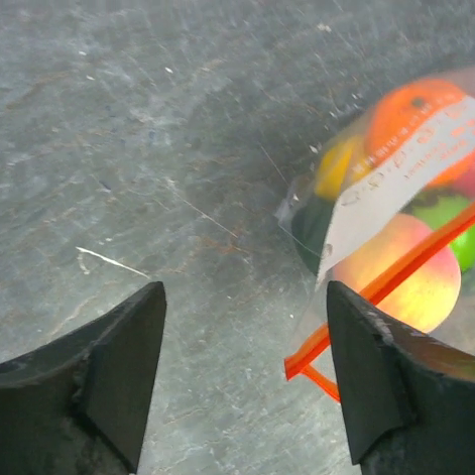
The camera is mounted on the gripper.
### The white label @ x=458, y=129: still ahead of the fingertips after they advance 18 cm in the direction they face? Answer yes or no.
no

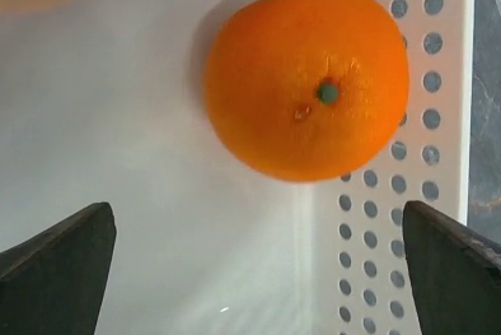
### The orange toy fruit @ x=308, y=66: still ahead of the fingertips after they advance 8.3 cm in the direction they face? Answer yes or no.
no

